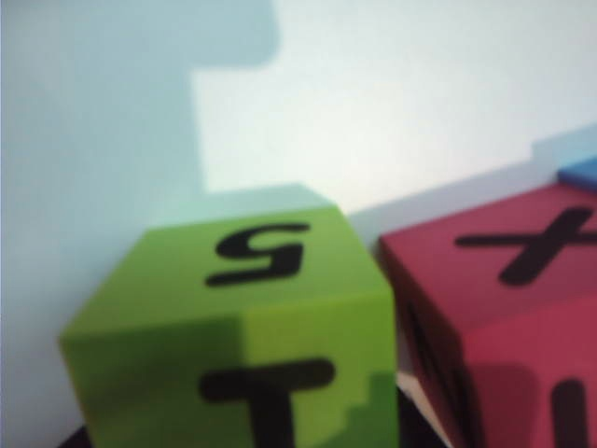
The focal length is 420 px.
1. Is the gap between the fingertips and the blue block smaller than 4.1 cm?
No.
